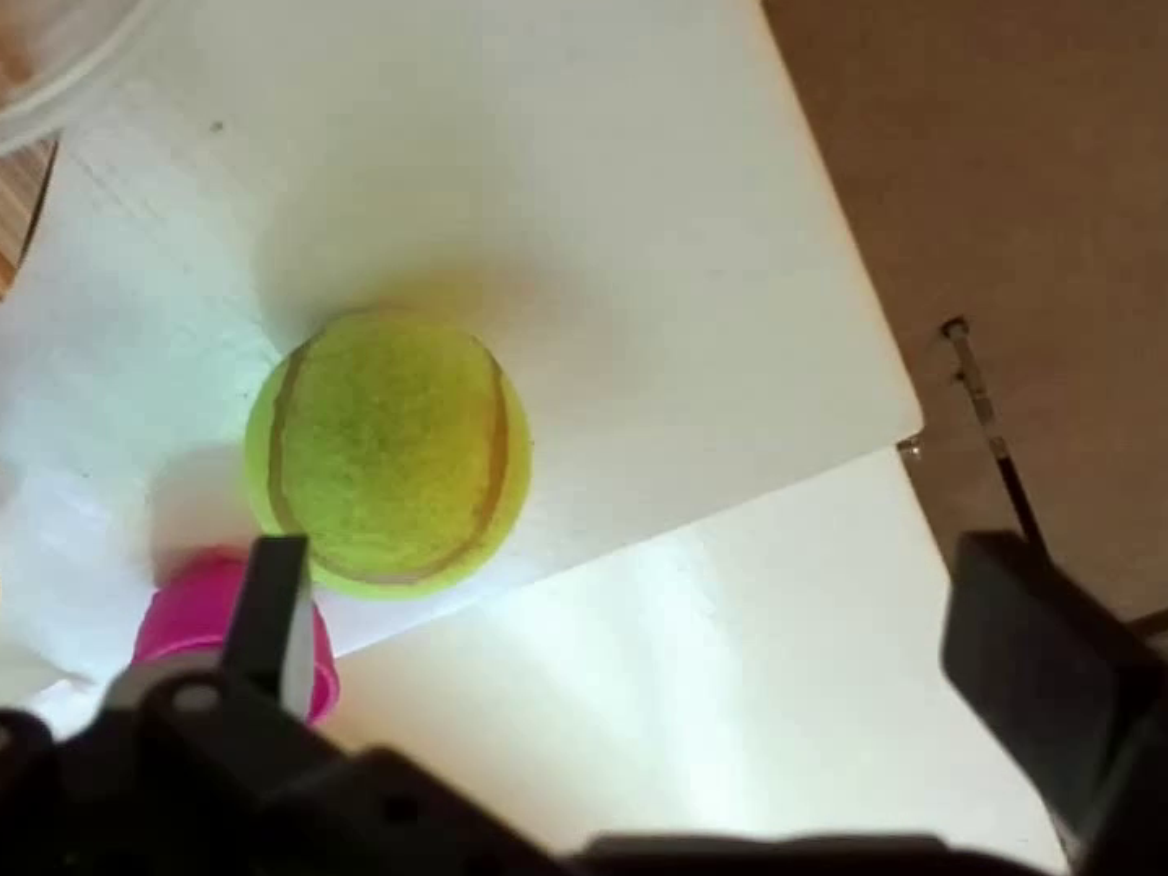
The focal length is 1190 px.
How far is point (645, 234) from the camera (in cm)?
26.4
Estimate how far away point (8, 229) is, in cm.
20.6
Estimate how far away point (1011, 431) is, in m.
2.06
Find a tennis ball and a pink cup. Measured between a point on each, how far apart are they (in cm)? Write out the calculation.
Tennis ball: at (385, 426), depth ≈ 23.8 cm
Pink cup: at (184, 626), depth ≈ 32.0 cm
Offset in the image plane ≈ 7.8 cm
Depth offset = 32.0 − 23.8 = 8.2 cm
Distance = √(offset in the image plane² + depth offset²) = √(7.8² + 8.2²) = 11.3 cm
